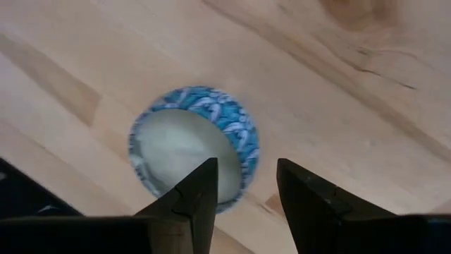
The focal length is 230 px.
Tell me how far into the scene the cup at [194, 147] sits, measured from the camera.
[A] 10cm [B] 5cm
[A] 10cm

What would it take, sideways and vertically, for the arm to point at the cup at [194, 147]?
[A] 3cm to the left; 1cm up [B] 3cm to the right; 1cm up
[A] 3cm to the left; 1cm up

